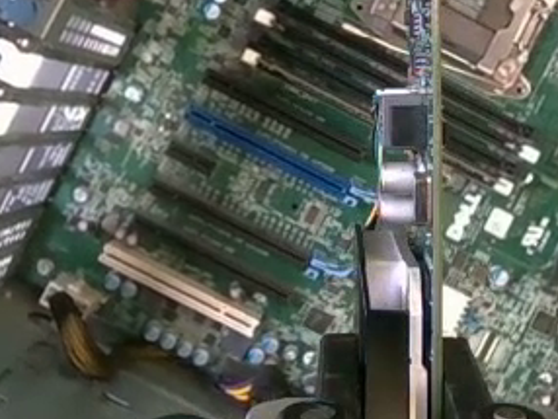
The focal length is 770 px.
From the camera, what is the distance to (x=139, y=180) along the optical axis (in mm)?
400

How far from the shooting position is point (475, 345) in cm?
40.3

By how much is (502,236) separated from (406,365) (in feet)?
0.875

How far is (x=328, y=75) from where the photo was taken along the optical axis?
1.264 feet

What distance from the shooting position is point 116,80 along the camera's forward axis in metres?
0.394

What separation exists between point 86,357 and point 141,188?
9.5cm

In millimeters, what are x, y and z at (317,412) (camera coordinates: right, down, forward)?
(6, 30, 117)

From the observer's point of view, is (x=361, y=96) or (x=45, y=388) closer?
(x=45, y=388)

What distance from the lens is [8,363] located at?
1.118 ft

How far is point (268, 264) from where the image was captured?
1.317 feet

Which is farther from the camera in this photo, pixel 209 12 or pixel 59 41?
pixel 209 12

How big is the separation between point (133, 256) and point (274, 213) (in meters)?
0.072

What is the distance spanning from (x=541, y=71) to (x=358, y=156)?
105 mm

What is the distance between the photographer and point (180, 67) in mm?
391

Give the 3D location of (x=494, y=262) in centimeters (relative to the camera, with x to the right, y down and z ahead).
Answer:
(11.1, 2.7, 39.6)

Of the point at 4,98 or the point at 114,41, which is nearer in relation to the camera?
the point at 4,98

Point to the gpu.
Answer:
(412, 152)

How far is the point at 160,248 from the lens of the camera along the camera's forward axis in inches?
15.80
